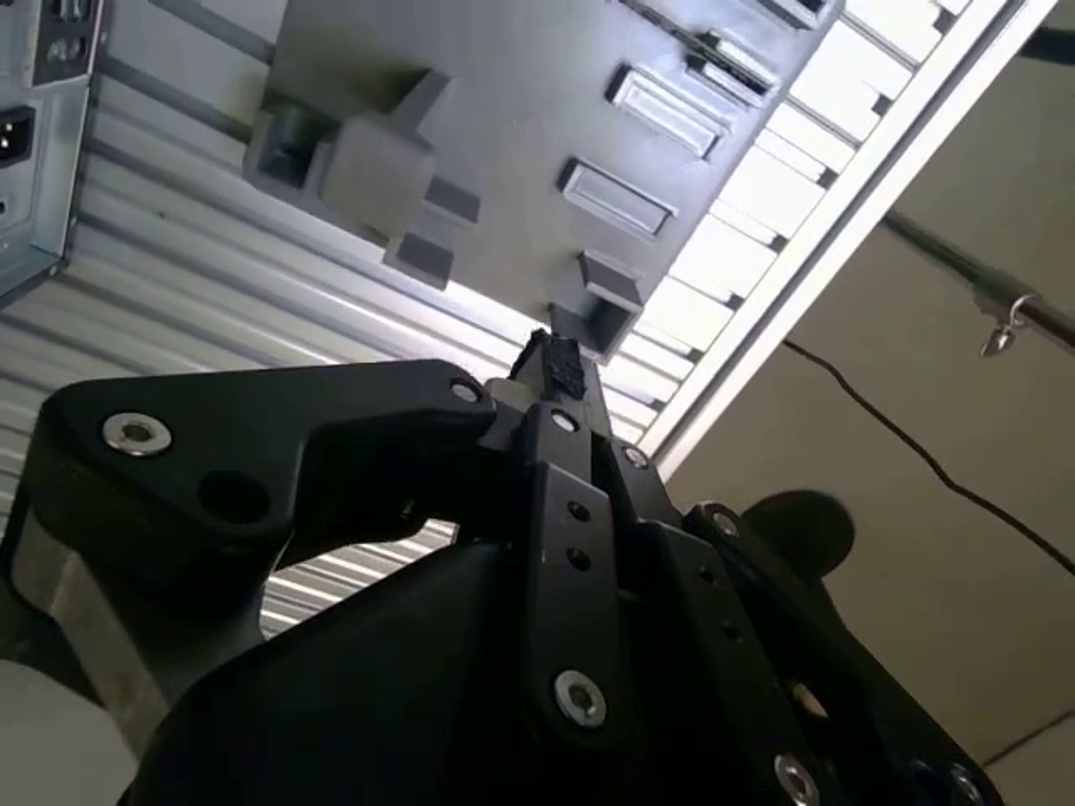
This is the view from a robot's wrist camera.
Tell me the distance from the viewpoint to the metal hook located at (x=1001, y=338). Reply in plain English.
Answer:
49.2 centimetres.
